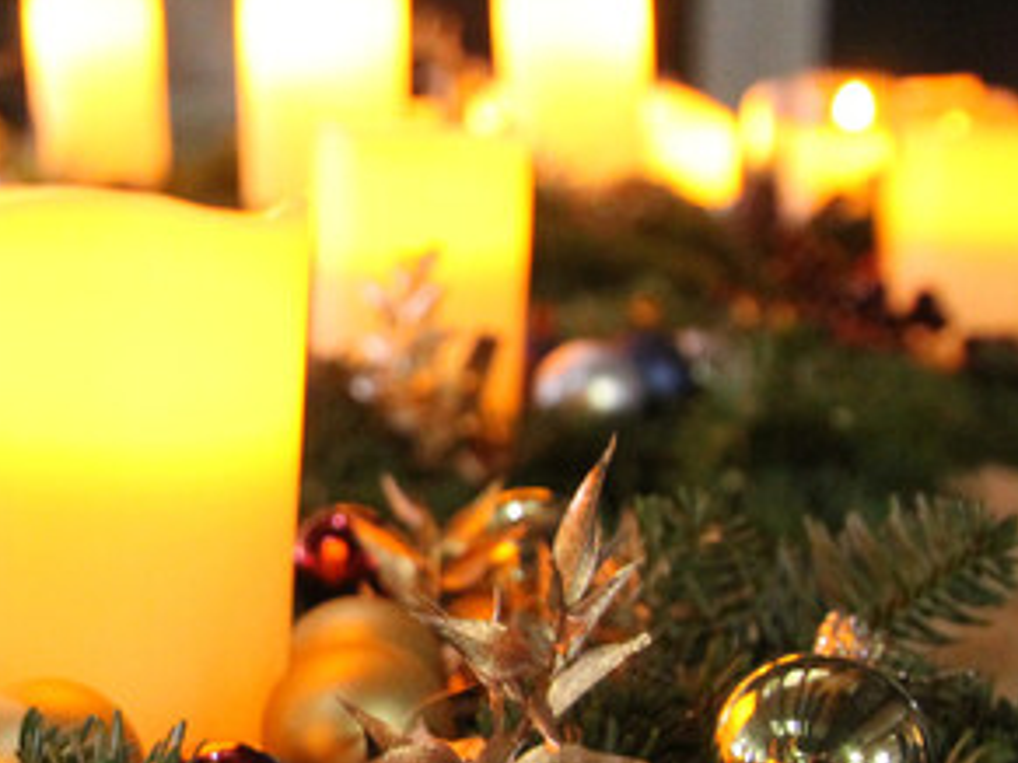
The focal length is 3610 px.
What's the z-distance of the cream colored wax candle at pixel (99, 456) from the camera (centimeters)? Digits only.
91.3

